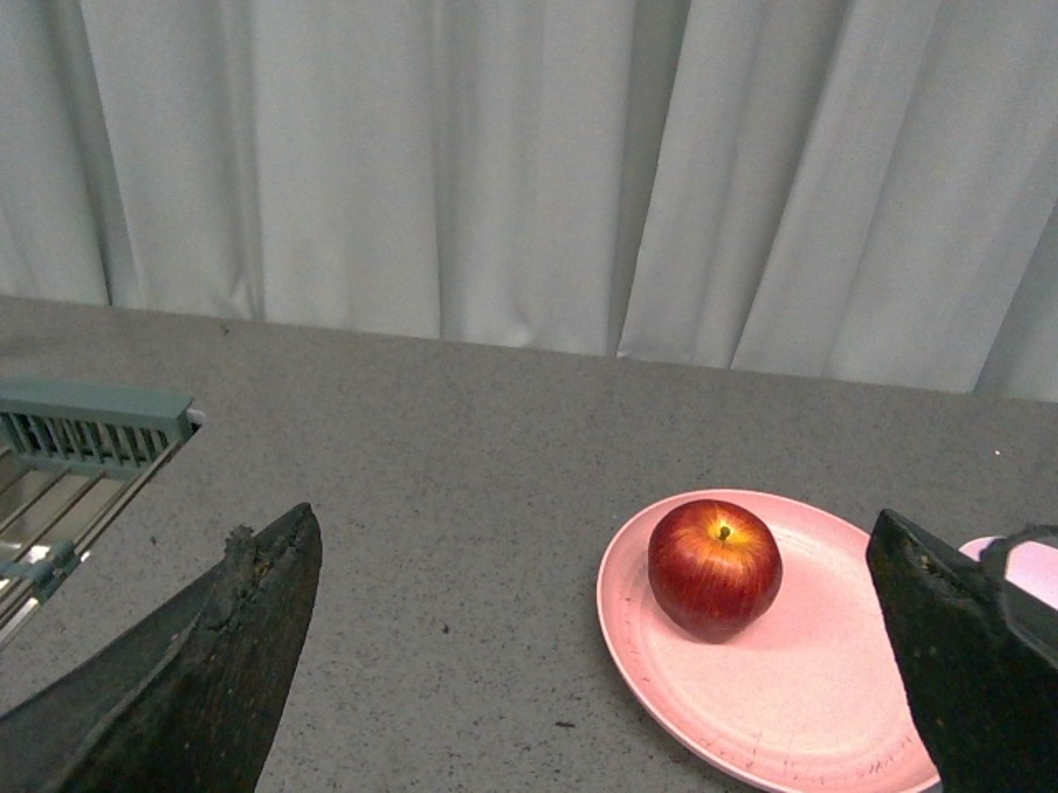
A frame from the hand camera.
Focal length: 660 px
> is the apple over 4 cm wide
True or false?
True.
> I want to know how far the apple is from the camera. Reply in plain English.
Somewhere near 38.3 cm.
